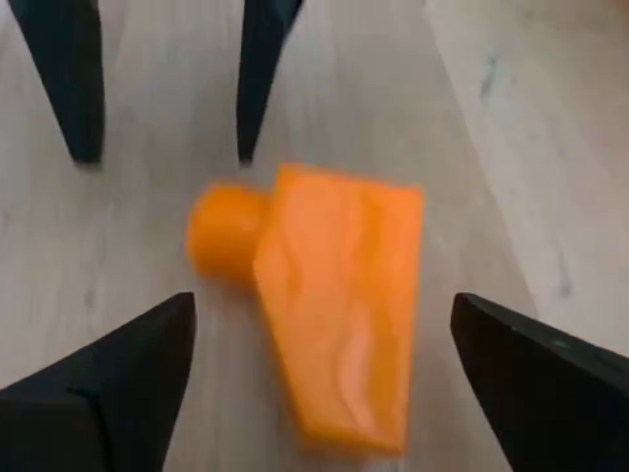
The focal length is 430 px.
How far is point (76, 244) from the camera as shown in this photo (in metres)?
0.127

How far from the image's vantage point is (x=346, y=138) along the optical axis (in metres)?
0.161

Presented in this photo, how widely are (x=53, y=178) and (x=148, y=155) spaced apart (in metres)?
0.033

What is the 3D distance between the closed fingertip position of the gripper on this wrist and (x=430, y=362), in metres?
0.035

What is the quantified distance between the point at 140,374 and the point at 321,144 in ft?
0.356

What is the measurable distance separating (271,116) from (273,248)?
8.1 cm

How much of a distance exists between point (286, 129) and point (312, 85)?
27mm

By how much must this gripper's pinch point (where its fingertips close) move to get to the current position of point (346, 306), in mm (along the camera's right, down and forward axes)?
(4, -4, -17)

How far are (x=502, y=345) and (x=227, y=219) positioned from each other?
68mm

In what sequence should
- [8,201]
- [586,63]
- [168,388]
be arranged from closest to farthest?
[168,388], [8,201], [586,63]

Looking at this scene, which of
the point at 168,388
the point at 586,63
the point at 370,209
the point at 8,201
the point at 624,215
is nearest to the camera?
the point at 168,388

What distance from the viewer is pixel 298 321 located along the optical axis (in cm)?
9.0

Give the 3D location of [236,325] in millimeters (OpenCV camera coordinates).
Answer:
(-22, 26, 120)

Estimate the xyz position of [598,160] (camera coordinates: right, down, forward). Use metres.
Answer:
(0.107, -0.028, 0.168)

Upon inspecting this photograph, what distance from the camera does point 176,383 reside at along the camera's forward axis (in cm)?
9.0

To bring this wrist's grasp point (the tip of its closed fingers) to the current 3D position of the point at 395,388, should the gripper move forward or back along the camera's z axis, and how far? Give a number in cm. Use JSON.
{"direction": "back", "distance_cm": 2.5}

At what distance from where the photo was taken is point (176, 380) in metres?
0.090

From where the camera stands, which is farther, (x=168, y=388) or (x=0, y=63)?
(x=0, y=63)

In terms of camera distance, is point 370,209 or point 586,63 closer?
point 370,209

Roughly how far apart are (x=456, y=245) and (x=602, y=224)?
0.054m

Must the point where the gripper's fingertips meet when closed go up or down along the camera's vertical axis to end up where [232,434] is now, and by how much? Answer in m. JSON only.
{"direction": "down", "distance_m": 0.031}

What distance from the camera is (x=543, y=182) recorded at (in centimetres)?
15.9

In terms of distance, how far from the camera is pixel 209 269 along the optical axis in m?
0.111

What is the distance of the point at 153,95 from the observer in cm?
16.4

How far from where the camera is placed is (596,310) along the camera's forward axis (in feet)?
0.440

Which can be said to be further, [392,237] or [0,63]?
[0,63]

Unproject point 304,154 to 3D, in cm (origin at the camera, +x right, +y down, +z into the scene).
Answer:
(-0.4, -3.0, 15.5)
